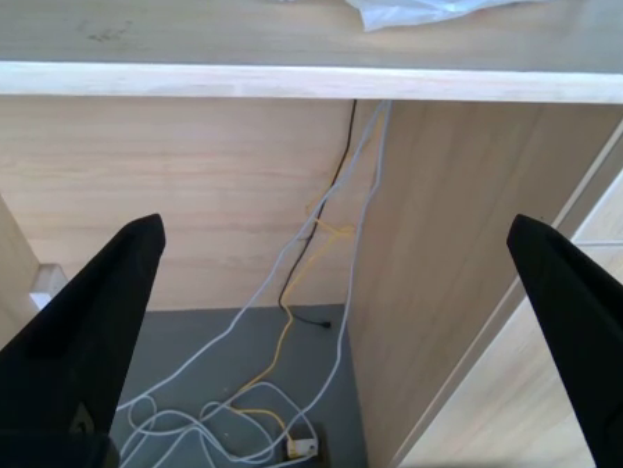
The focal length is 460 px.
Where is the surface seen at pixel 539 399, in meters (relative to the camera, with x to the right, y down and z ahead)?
(0.332, 0.241, 0.663)

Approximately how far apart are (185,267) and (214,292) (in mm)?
126

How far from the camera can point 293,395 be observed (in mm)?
1172

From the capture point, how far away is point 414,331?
30.83 inches

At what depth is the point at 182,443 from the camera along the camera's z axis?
108.8 cm

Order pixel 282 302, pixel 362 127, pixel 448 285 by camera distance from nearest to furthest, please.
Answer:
1. pixel 448 285
2. pixel 362 127
3. pixel 282 302

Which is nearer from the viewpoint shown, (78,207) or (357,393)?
(78,207)

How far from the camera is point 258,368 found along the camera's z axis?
1.211 meters

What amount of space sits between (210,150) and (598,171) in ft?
2.352

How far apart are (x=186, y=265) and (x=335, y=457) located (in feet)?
1.962

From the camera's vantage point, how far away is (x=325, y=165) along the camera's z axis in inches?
38.70

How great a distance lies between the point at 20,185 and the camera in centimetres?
95.5

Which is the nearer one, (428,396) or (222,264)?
(428,396)

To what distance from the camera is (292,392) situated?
1.175m

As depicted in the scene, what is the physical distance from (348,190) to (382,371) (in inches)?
15.49

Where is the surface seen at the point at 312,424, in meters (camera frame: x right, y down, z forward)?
(0.006, 0.475, 1.132)

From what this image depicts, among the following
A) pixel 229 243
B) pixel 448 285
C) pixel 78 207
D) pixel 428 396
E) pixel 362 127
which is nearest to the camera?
pixel 448 285

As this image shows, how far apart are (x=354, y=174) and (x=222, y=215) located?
1.046 ft

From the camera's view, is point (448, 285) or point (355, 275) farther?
point (355, 275)

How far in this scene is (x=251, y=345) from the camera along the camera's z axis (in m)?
1.250

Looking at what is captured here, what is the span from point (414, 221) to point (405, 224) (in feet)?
0.130

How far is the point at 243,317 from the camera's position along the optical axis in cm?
130.3

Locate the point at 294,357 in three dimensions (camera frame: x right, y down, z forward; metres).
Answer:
(-0.042, 0.336, 1.236)
